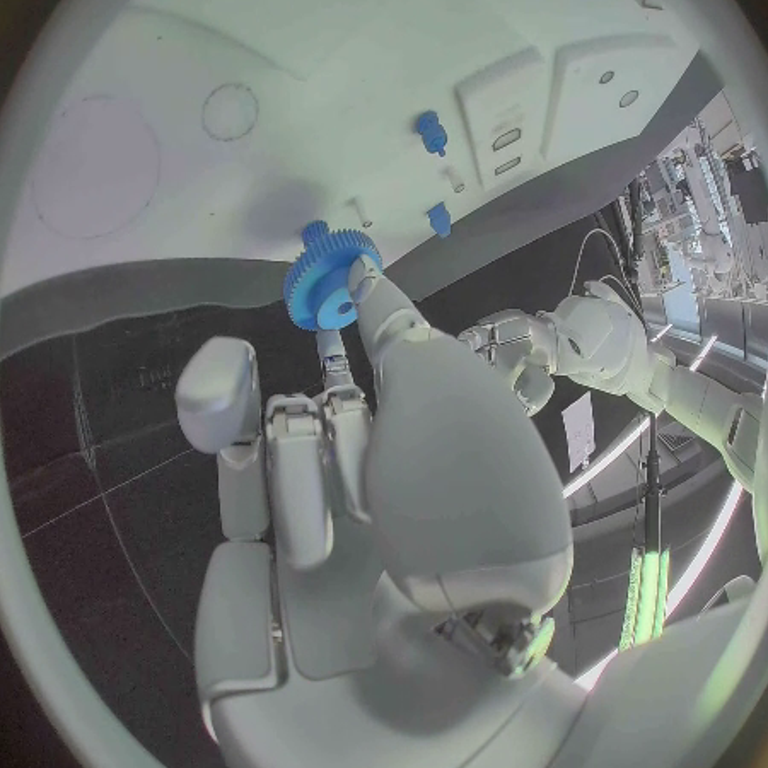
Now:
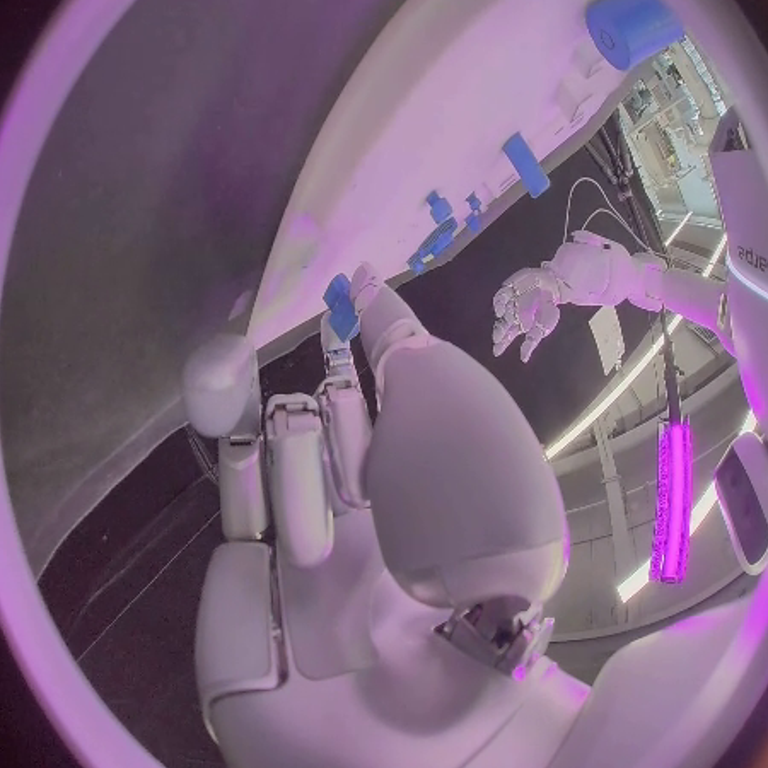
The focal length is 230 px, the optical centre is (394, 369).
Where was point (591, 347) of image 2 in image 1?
[560, 439]
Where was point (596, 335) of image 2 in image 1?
[567, 428]
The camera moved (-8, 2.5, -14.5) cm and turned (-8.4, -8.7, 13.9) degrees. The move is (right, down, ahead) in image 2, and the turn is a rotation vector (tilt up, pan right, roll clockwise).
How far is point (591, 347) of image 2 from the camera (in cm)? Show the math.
Same point in image 1: (560, 439)
Lens distortion: too large to triangulate
Estimated depth ≈ 96.4 cm
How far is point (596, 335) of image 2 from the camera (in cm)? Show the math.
Same point in image 1: (567, 428)
Lens distortion: too large to triangulate
Estimated depth ≈ 93.7 cm
